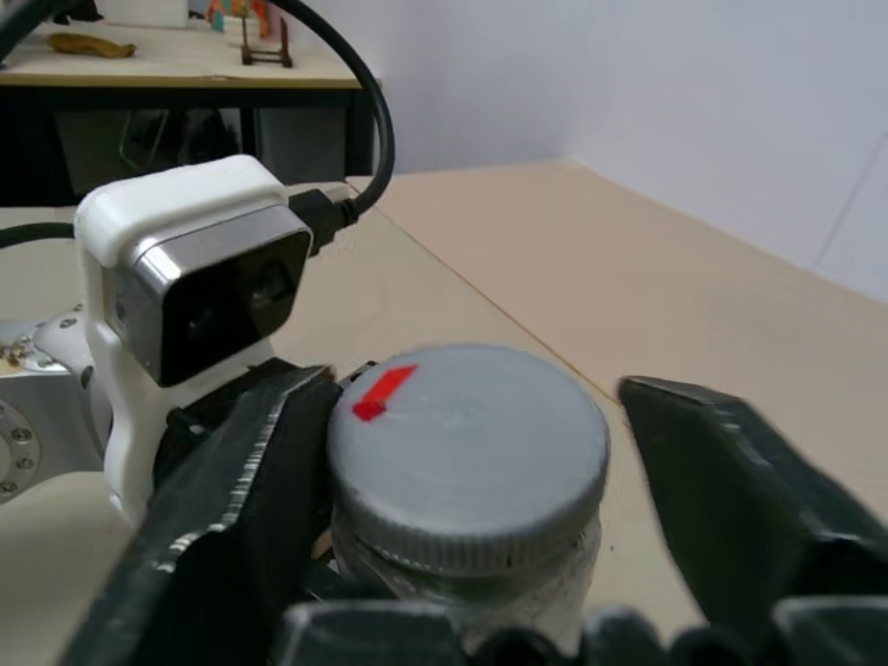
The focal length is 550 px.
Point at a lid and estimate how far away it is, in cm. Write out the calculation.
Position in the image: (469, 471)
Opposite edges: (330, 460), (607, 460)
Apparent size = 607 - 330 = 277 px
Actual size ≈ 4.2 cm
Depth = focal length × actual size / apparent size = 550 × 4.2 / 277 = 8.3 cm
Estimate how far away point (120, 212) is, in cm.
11.1
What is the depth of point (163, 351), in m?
0.12
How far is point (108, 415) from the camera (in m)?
0.17
